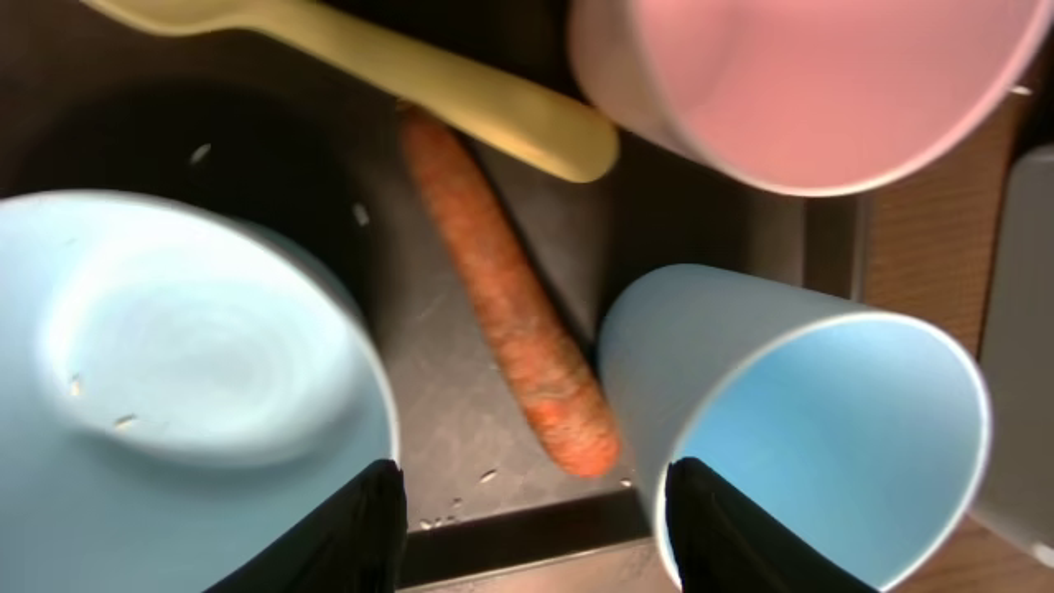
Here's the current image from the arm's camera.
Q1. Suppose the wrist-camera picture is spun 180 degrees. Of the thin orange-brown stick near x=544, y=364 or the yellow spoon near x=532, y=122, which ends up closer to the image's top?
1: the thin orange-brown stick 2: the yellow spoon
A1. 1

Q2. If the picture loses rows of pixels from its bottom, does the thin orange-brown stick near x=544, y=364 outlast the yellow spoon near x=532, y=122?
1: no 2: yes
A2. 1

